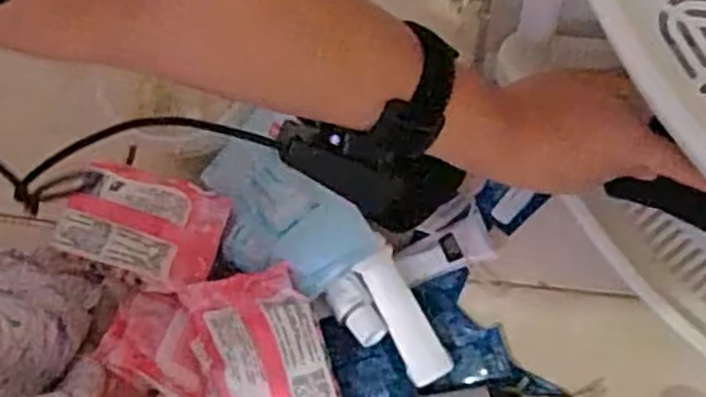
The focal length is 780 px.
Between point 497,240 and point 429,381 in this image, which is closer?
point 429,381

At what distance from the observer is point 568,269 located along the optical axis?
66.0 cm

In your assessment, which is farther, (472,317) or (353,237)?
(472,317)

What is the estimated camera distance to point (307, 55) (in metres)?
0.335

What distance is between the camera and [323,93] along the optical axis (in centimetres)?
35.9

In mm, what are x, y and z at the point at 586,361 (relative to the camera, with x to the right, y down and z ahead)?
(190, 132, 637)

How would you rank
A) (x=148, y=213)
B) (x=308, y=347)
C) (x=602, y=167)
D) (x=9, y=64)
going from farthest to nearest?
1. (x=9, y=64)
2. (x=148, y=213)
3. (x=308, y=347)
4. (x=602, y=167)

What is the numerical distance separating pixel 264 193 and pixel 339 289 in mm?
96

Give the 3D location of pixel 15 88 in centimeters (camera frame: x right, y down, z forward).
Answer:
(-33.3, -10.9, 78.1)

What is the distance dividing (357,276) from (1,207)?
0.347 metres

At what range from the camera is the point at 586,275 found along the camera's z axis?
2.156 feet

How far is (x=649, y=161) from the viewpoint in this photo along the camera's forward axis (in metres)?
0.463

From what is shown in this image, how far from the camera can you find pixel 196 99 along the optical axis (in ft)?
2.125

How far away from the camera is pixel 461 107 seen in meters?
0.407

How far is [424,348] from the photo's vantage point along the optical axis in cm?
60.3

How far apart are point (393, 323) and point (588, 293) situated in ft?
0.569

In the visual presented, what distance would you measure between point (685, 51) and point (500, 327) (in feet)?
1.018

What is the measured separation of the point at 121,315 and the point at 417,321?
0.227 m

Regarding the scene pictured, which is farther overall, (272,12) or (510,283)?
(510,283)

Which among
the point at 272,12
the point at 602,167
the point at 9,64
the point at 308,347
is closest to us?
the point at 272,12

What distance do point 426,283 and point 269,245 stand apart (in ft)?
0.471

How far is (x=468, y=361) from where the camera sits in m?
0.633

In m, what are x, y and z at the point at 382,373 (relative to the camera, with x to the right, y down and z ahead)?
(0.023, 0.134, 0.610)
